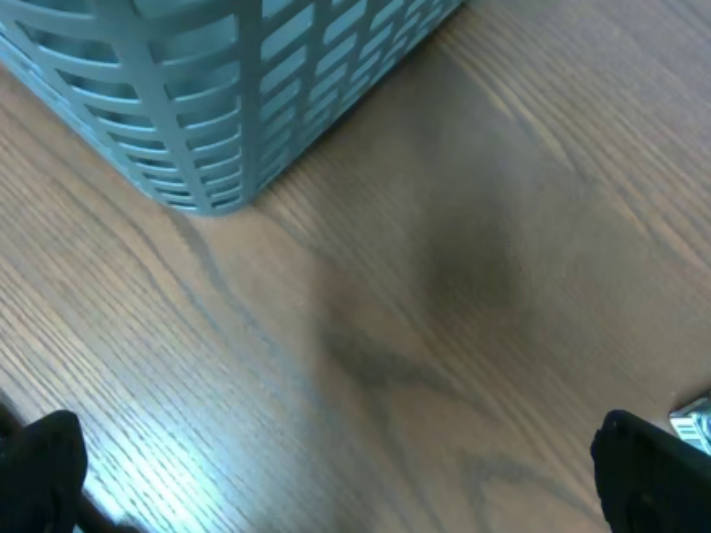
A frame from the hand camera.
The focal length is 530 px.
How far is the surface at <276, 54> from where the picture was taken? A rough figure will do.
around 0.19 m
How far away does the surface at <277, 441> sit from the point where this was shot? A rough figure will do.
around 0.32 m
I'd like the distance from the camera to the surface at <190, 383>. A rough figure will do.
around 0.32 m
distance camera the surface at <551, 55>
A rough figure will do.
around 0.42 m
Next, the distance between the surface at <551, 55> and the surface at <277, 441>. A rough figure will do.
around 0.36 m
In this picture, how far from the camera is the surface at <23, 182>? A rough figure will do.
around 0.33 m
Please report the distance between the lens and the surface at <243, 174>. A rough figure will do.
around 0.28 m
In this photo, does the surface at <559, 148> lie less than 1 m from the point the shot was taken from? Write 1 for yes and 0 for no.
1
